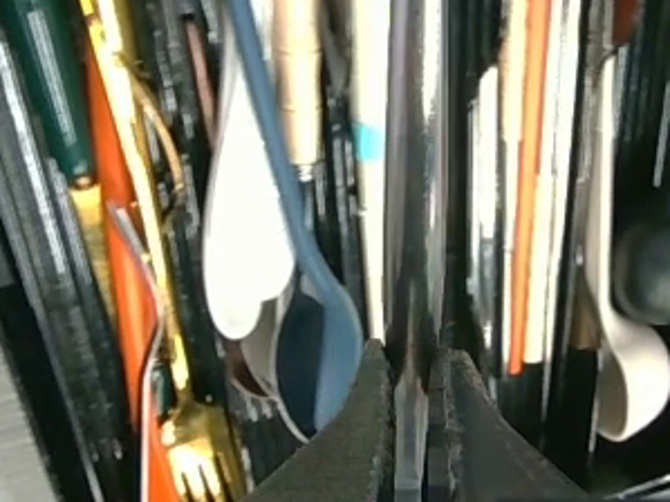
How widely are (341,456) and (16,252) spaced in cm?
17.4

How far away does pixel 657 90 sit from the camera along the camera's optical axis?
0.274 meters

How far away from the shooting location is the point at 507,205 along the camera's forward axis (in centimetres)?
29.0

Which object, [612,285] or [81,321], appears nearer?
[81,321]

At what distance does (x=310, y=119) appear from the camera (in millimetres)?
236

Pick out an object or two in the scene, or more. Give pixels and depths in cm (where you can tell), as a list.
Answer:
- white spoon (240, 254): 24.4 cm
- black spoon (664, 261): 28.1 cm
- steel knife (417, 104)
- gold fork (187, 462): 28.4 cm
- blue spoon (312, 352): 26.1 cm

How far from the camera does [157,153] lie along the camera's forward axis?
9.42 inches

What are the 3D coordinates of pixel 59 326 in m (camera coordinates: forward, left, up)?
(0.265, 0.079, -0.022)

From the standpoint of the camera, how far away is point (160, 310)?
0.849 feet

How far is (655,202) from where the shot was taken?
28.5 centimetres

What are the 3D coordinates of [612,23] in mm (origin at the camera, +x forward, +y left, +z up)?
(259, -85, 69)

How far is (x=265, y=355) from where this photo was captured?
0.879 ft

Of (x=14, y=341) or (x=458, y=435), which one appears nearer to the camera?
(x=458, y=435)

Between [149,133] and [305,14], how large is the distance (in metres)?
0.052

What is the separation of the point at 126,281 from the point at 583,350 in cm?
17.3

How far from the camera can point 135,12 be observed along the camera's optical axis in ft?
0.736

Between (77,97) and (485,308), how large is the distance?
6.03 inches

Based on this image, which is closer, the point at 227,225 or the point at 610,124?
the point at 227,225
